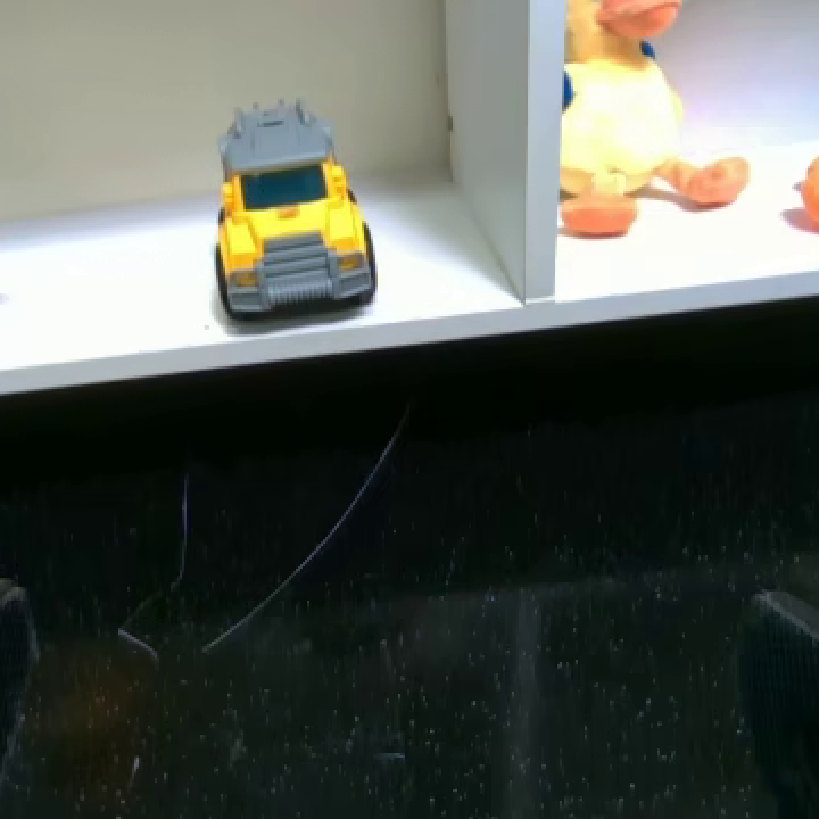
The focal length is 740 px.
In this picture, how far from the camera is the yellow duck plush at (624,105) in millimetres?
324mm

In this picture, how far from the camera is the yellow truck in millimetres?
277mm

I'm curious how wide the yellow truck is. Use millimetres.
54mm

